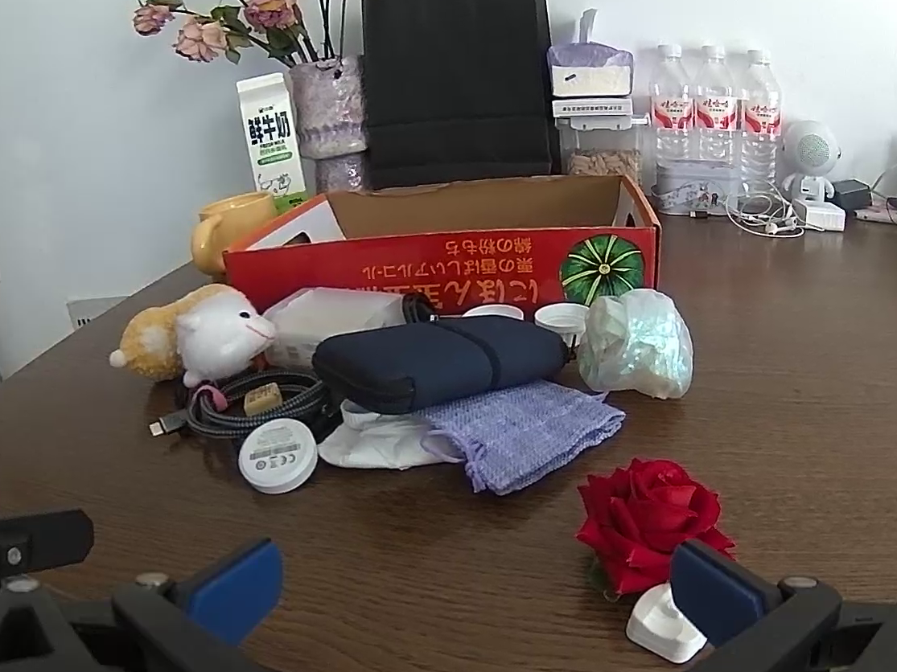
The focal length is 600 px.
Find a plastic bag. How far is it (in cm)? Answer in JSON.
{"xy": [635, 342], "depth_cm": 29.5}
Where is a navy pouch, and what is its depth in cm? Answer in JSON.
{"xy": [407, 368], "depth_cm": 26.9}
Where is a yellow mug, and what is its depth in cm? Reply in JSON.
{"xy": [228, 219], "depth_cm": 61.1}
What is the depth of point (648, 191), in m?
0.745
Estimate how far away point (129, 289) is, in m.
1.173
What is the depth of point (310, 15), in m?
0.736
